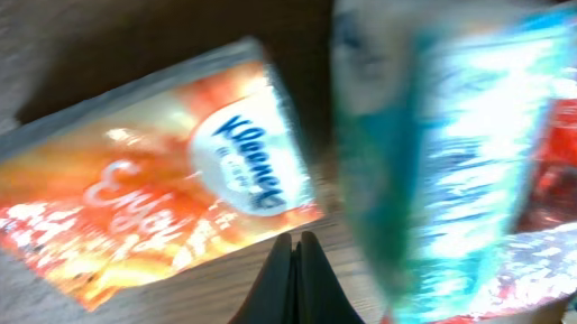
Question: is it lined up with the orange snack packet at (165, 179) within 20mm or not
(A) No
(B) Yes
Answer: (A)

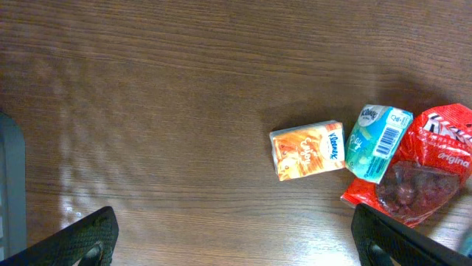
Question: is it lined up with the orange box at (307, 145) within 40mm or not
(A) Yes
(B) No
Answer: (B)

